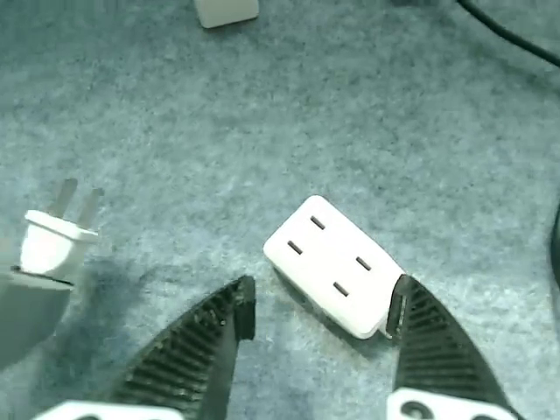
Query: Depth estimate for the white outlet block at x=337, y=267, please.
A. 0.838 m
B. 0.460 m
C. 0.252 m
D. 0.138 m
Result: D. 0.138 m
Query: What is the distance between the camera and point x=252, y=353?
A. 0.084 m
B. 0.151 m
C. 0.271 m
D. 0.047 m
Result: B. 0.151 m
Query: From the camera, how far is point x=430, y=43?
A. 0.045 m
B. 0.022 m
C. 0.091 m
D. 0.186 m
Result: D. 0.186 m
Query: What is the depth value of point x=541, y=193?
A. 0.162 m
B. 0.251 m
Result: A. 0.162 m
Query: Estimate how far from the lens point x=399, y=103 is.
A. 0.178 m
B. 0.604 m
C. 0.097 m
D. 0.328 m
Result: A. 0.178 m
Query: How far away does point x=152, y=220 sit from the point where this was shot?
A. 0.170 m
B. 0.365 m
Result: A. 0.170 m
